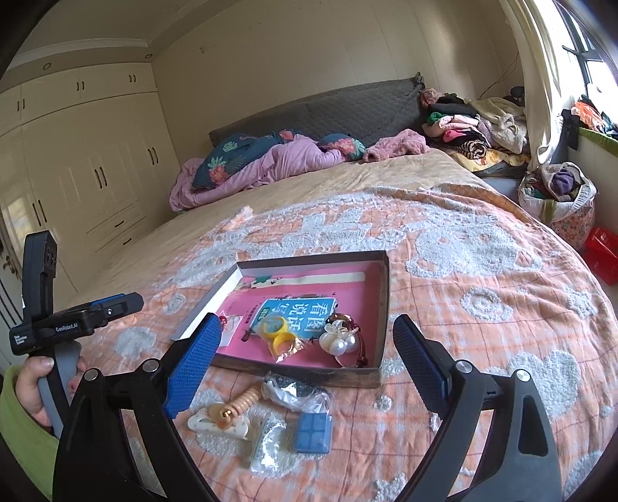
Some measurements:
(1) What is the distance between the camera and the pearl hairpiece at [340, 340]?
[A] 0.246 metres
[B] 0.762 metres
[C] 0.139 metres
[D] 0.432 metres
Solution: A
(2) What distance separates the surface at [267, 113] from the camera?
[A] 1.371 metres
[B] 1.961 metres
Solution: B
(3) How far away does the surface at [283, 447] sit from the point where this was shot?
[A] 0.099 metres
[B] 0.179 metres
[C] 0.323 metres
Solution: B
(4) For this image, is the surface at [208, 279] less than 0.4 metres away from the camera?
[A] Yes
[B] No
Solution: B
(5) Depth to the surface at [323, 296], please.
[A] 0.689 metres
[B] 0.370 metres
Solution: B
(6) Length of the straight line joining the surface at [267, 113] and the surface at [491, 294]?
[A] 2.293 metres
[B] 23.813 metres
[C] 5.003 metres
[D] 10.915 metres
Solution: A
